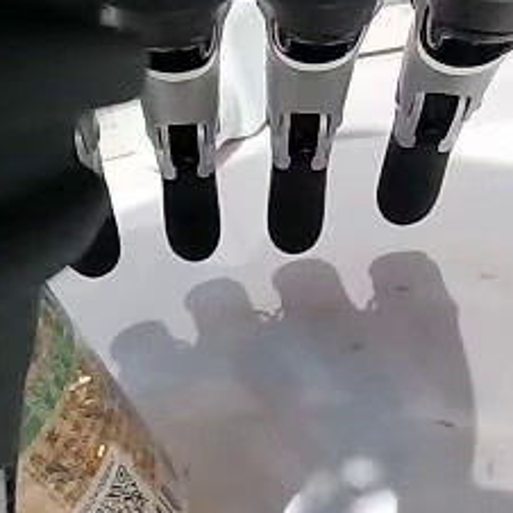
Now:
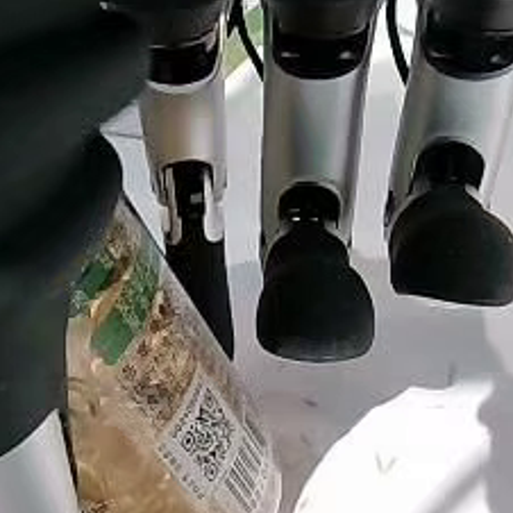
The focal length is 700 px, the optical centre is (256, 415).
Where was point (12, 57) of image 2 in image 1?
on the gripper
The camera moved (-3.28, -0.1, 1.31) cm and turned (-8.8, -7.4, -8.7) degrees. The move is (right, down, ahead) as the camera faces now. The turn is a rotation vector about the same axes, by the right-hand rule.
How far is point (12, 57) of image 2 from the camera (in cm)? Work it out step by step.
Same point in image 1: it moves with the camera, so can't triangulate
Depth ≈ 4.5 cm
